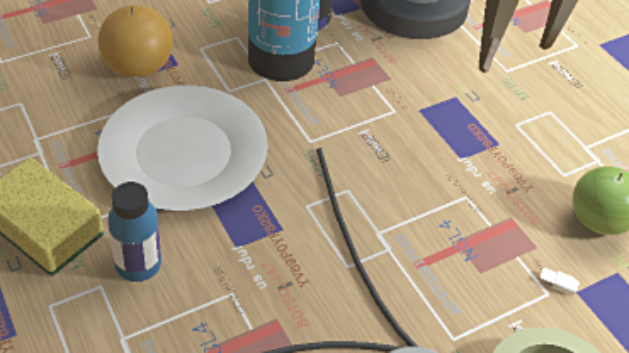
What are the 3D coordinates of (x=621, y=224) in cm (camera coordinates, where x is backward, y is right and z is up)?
(-82.7, 27.9, -4.3)

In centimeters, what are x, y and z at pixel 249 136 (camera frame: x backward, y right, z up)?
(-89.9, -6.7, 4.1)

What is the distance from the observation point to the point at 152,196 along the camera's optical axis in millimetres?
840

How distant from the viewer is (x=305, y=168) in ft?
2.925

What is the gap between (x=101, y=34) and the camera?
921 mm

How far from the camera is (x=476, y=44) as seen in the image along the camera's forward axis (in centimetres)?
103.3

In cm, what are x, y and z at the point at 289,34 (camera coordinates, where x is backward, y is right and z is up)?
(-92.1, -2.6, 14.9)

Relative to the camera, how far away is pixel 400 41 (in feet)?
3.375

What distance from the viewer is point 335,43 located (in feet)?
3.345

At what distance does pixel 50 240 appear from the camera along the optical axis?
0.768 meters

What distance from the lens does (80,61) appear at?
97.1cm

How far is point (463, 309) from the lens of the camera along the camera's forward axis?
798 millimetres
